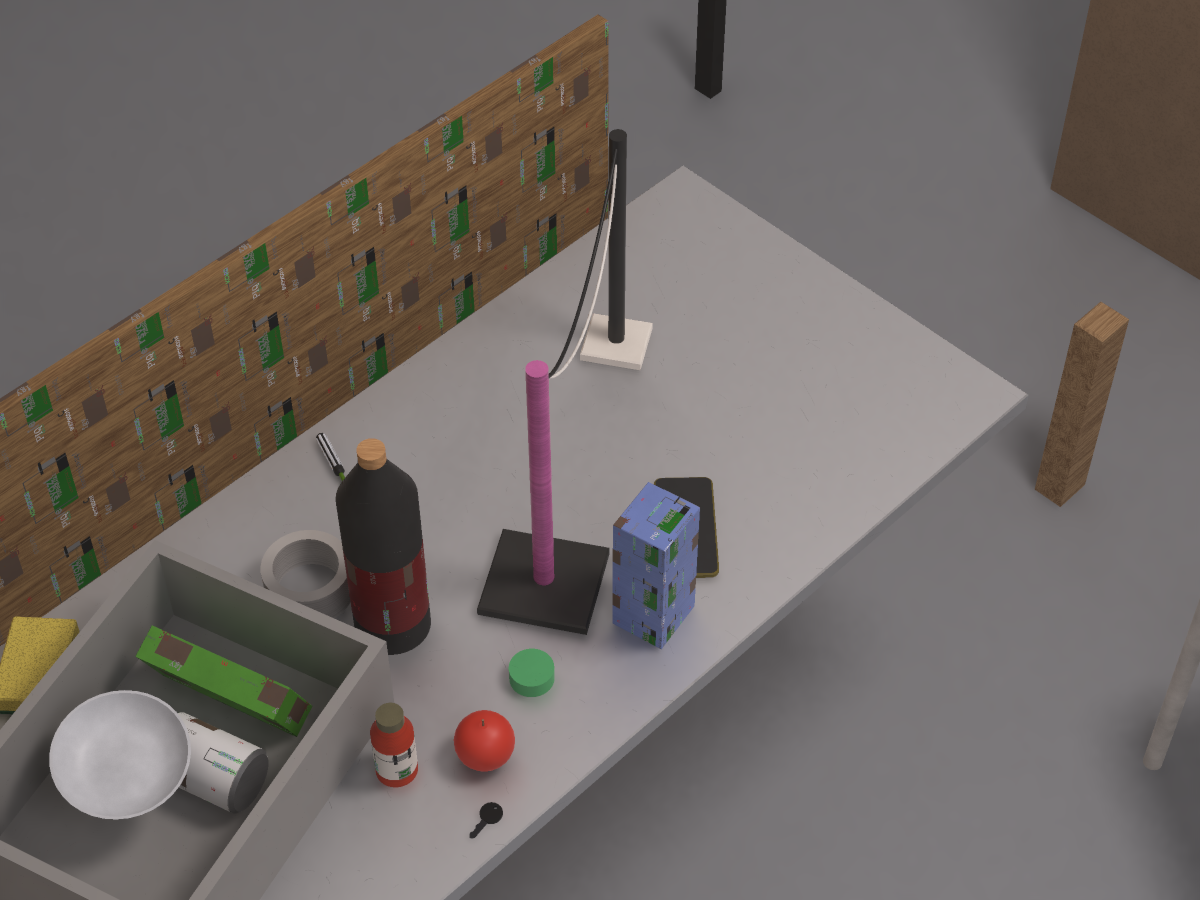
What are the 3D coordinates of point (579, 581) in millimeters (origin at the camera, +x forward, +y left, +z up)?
(2543, 24, -152)

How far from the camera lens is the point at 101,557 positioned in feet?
9.238

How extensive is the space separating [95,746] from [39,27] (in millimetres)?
2335

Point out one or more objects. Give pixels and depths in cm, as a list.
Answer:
- bowl (120, 754): 232.5 cm
- can (223, 766): 231.4 cm

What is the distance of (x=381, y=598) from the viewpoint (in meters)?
2.413

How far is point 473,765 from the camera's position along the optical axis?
7.764ft

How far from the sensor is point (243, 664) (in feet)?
8.150

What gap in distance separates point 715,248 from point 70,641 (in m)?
0.994

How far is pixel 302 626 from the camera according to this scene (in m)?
2.398

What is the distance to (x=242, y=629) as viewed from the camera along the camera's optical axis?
2.472 m

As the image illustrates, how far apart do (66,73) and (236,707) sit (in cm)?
213.6

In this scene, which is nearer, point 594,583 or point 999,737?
point 594,583

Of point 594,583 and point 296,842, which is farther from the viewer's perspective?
point 594,583

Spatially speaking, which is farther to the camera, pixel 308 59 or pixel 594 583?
pixel 308 59

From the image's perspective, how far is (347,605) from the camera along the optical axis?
2537mm

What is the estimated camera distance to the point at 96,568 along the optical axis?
2821 millimetres

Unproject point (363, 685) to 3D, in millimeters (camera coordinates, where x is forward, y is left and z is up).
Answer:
(2348, 253, -251)

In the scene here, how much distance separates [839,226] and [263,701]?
188.7 centimetres
